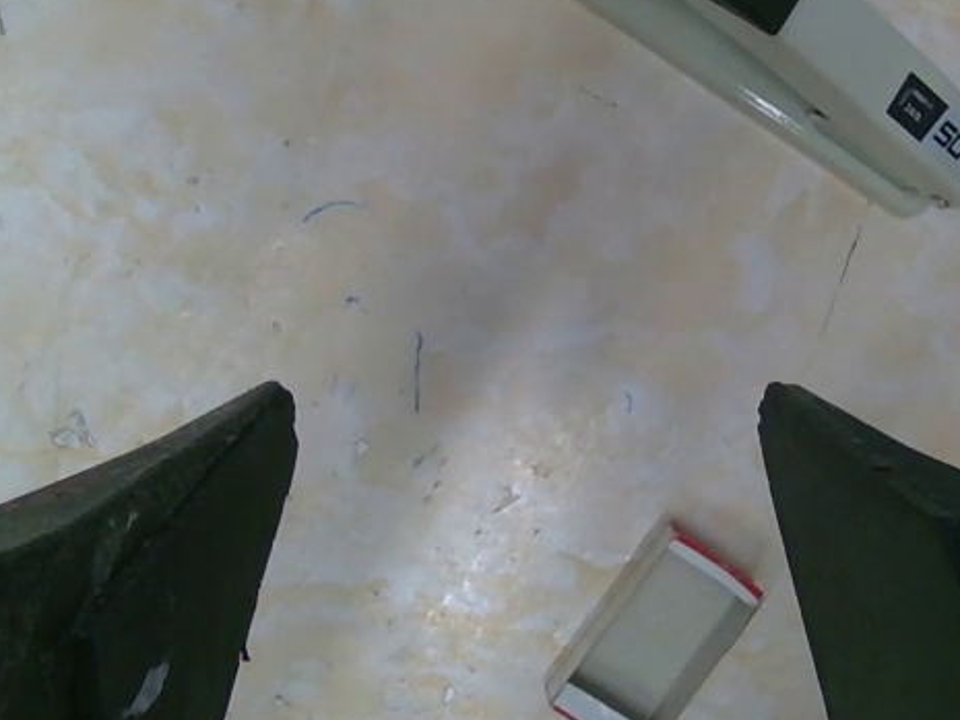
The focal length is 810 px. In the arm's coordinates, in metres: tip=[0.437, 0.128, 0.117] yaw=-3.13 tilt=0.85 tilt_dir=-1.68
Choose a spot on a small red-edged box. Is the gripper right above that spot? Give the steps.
Small red-edged box: at (680, 603)
Spot straight below the gripper: (490, 345)
Gap right in the picture ≈ 0.062 m
Gap up in the picture ≈ -0.084 m
Picture right, in the arm's axes = (cos(yaw), sin(yaw)) = (cos(-3.13), sin(-3.13)) = (-1.000, -0.012)
Picture up, in the arm's axes = (-sin(yaw), cos(yaw)) = (0.012, -1.000)
Move = gap right × picture right + gap up × picture up = 0.062 × (-1.000, -0.012) + (-0.084) × (0.012, -1.000) = (-0.063, 0.083) m
New position = tip + move = (0.437, 0.128) + (-0.063, 0.083) = (0.374, 0.211) m
Distance to move = √((-0.063)² + 0.083²) = 0.104 m
Lined up (within 0.02 m)? 0.104 ≥ 0.02, so no
